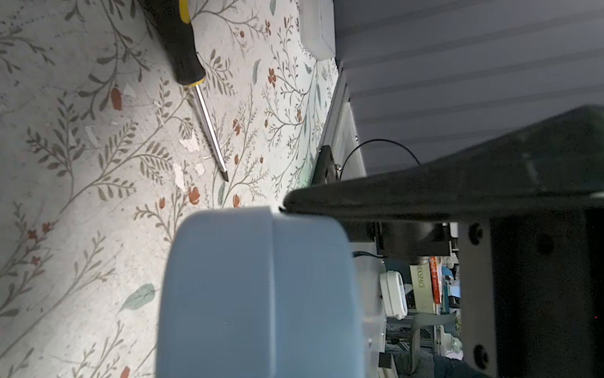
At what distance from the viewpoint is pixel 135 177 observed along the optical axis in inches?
7.60

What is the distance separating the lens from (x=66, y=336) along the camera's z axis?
0.149 m

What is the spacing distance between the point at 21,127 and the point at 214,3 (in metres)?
0.185

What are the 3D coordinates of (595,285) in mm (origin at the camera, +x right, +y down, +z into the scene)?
(76, 24, 113)

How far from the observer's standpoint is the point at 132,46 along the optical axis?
196mm

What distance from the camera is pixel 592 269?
113mm

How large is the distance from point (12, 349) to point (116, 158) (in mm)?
88

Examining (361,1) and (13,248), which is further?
(361,1)

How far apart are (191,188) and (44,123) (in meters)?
0.104

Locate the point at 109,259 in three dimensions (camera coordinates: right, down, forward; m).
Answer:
(-0.093, 0.032, 0.174)

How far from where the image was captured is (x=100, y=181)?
0.171 metres

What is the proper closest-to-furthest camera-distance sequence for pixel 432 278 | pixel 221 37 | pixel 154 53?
pixel 154 53
pixel 221 37
pixel 432 278

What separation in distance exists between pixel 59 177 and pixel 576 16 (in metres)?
0.664

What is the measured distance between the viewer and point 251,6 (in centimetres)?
34.1

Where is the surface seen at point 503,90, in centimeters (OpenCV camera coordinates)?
(31.2, -14.6, 65.6)

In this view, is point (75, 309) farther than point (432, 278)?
No

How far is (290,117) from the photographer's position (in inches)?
16.49

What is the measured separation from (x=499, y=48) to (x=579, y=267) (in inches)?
22.97

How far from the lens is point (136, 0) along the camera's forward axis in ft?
0.659

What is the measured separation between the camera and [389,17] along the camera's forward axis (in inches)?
24.13

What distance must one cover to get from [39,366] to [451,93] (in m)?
0.671

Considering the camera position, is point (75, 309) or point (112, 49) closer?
point (75, 309)

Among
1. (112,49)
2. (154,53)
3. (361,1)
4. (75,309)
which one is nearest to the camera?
(75,309)
